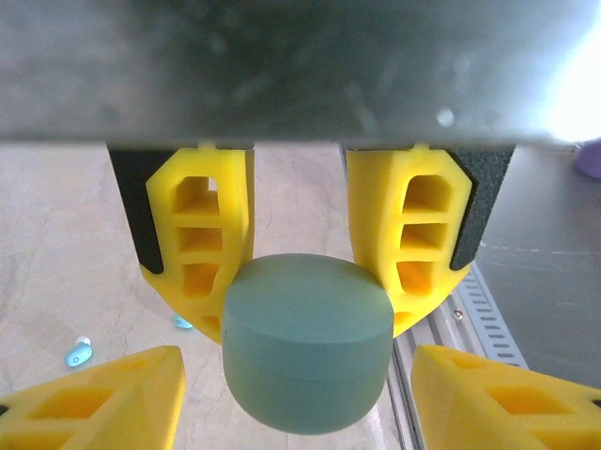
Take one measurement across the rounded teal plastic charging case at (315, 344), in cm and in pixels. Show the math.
Real size ≈ 3.6 cm
Opposite edges: (222, 341), (392, 347)
Size in pixels = √((392 − 222)² + (347 − 341)²) = 170 px
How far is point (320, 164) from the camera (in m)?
0.602
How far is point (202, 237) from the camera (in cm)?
9.0
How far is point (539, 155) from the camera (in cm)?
71.1
